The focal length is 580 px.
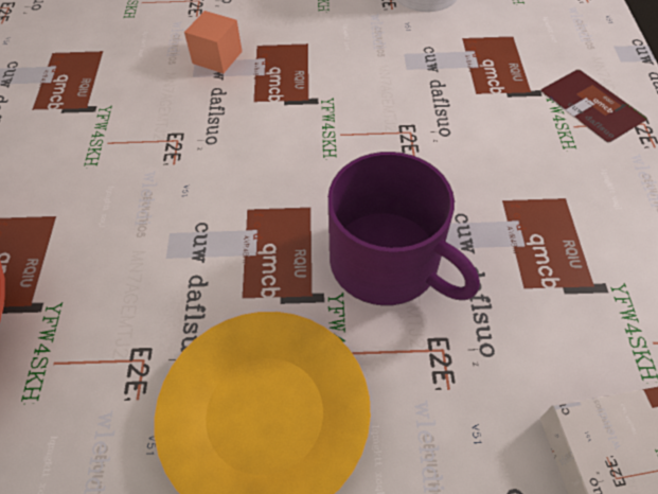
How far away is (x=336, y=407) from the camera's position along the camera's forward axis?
384 millimetres

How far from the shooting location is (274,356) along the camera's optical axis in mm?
410

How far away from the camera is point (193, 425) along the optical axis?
38.0 centimetres

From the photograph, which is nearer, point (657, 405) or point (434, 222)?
point (657, 405)

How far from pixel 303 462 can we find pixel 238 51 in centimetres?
41.7

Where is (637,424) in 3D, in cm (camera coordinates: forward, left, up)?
(35.7, -19.1, -11.0)

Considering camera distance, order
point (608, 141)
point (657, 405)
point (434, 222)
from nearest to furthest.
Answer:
point (657, 405) < point (434, 222) < point (608, 141)

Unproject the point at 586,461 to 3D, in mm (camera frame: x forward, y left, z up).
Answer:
(345, -154, -128)

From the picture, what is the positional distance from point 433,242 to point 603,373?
15.5 centimetres

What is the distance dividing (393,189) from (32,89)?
38.7 centimetres

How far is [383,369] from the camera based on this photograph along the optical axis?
1.339 ft

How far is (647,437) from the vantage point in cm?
35.2

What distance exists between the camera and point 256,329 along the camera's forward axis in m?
0.413

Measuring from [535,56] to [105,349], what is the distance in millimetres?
492

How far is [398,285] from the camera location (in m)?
0.411

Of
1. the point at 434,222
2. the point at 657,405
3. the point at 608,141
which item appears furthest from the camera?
the point at 608,141

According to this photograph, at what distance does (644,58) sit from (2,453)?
66.1 centimetres

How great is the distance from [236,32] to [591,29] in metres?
0.373

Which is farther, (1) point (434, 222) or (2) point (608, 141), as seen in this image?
(2) point (608, 141)

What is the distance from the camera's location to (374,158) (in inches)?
16.57

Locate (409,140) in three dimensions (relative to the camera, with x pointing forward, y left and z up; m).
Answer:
(0.529, -0.074, 0.098)

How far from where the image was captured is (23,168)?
0.519 m
